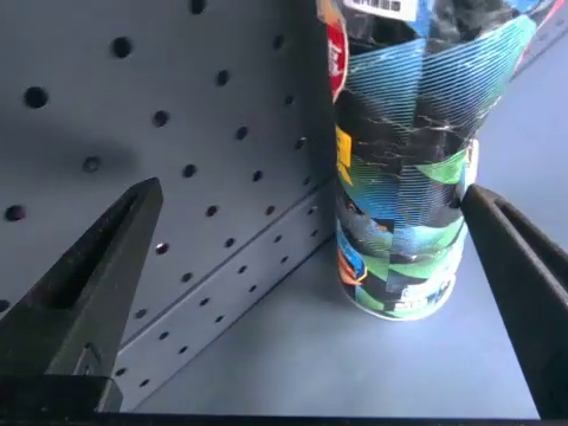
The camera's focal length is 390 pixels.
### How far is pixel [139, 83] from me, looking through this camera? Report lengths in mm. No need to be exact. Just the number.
111

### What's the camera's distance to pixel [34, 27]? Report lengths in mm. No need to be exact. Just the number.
87

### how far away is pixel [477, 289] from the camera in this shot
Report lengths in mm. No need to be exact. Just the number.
221

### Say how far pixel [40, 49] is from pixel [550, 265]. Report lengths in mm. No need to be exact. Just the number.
132

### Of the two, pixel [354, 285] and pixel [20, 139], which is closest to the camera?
pixel [20, 139]

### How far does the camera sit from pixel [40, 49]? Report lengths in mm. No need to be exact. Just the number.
90

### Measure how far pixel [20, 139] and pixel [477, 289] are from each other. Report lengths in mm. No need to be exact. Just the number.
225

